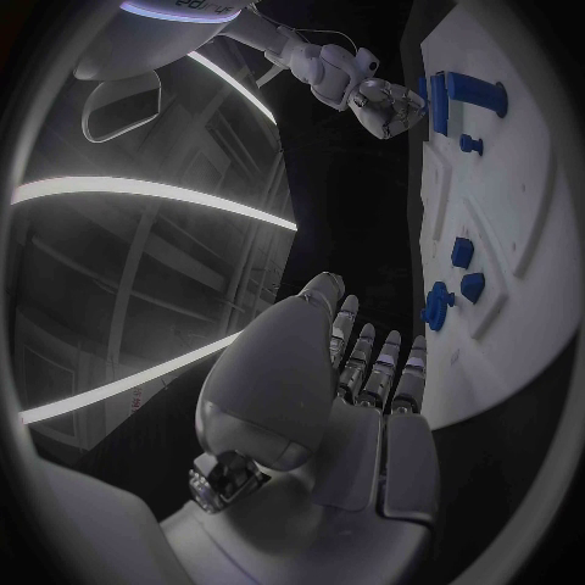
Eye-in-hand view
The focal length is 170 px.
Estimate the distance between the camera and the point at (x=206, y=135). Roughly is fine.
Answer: Roughly 1.9 m.
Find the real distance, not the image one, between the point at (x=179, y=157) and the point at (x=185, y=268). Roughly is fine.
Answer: Around 1.3 m.
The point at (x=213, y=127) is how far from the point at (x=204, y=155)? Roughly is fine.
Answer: The distance is about 0.4 m.
